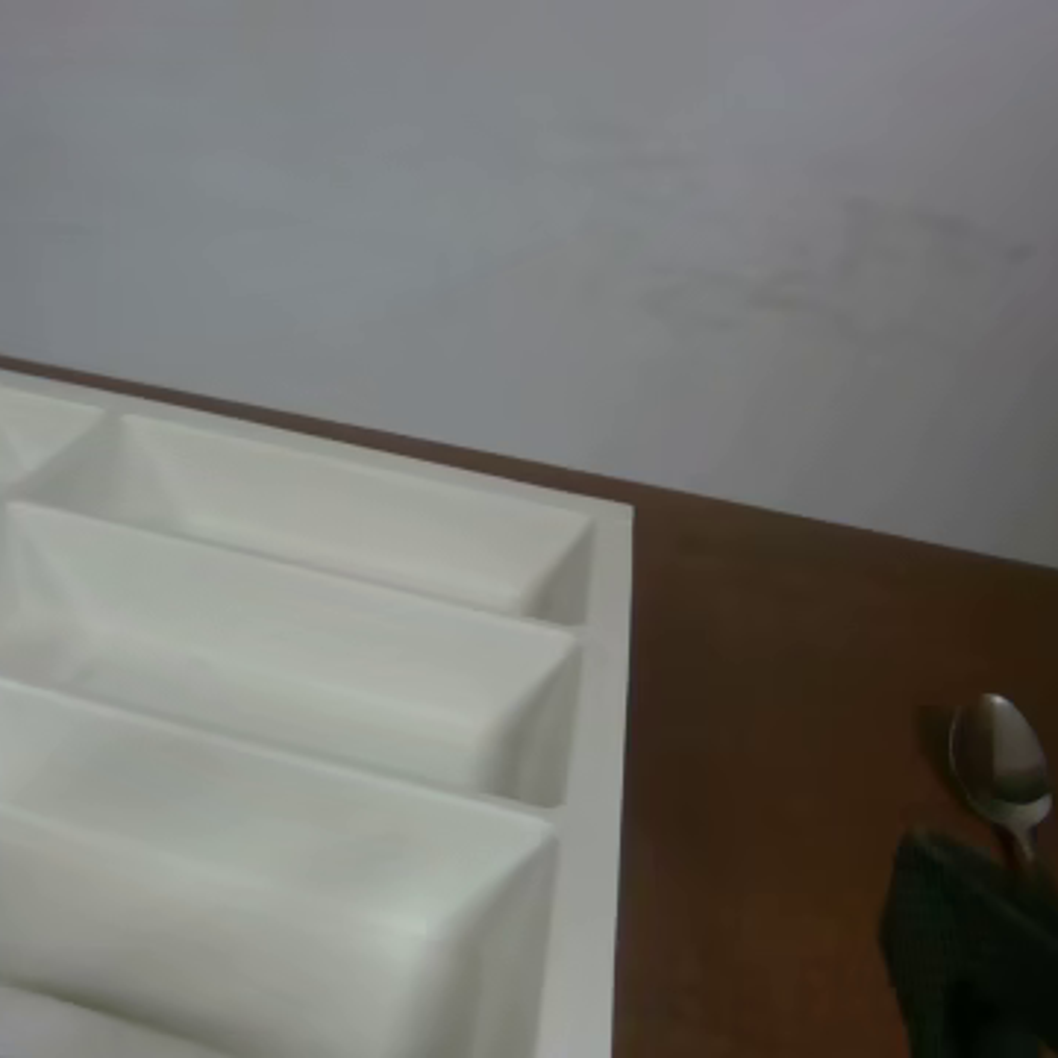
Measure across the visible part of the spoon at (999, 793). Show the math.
Real size ≈ 3.5 cm
Opposite edges: (973, 807), (1047, 770)
Apparent size = √((1047 − 973)² + (807 − 770)²) = 83 px
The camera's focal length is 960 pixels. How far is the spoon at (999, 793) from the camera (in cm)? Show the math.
Distance from the camera = focal length × real size ÷ apparent size = 960 × 3.5 ÷ 83 = 40.5 cm
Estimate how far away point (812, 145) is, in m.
0.510
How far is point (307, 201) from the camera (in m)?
0.575
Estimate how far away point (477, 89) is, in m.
0.529
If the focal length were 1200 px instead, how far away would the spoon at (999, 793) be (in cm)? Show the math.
Distance from the camera = focal length × real size ÷ apparent size = 1200 × 3.5 ÷ 83 = 50.6 cm
